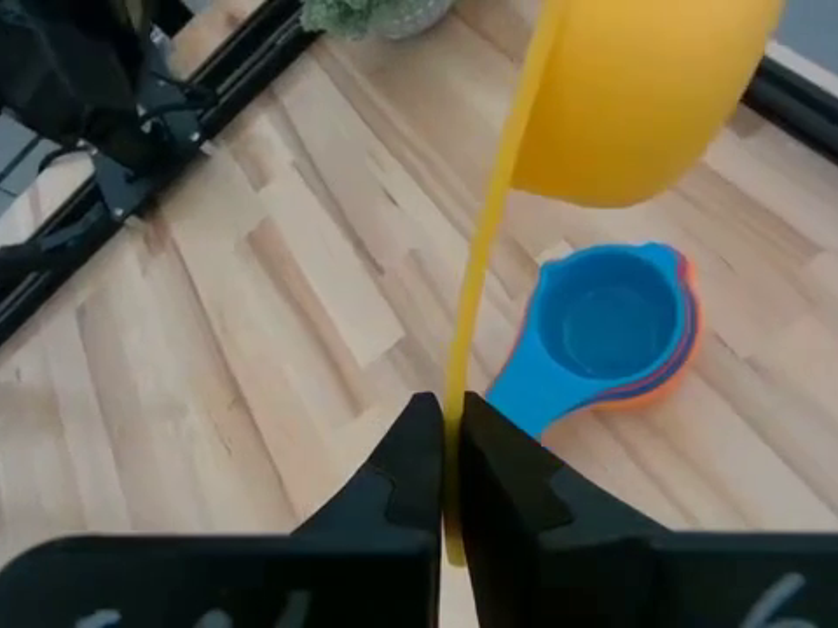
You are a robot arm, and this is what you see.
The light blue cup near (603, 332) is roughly four inches across.
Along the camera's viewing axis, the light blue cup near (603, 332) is twelve inches out.
